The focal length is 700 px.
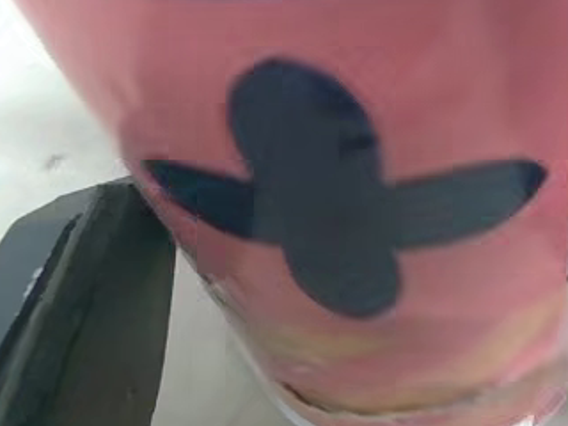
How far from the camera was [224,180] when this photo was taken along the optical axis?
0.06 meters

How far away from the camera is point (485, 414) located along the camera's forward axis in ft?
0.29

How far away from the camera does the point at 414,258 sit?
0.06m

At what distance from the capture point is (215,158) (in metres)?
0.06

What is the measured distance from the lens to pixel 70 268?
0.228 feet

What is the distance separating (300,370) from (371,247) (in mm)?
28

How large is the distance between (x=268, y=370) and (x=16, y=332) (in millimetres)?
37

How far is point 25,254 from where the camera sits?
0.07 meters

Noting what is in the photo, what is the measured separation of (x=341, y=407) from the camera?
0.291 ft

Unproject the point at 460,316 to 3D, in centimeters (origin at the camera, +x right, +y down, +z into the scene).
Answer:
(1.7, 1.0, 6.8)

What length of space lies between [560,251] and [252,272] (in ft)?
0.10

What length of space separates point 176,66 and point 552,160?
3.1 cm

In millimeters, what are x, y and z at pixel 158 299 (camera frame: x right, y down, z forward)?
(-15, 10, 88)

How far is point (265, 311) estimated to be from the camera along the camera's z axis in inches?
2.85

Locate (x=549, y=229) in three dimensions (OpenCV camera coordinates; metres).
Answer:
(0.024, 0.002, 0.062)

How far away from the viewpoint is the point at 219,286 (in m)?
0.07
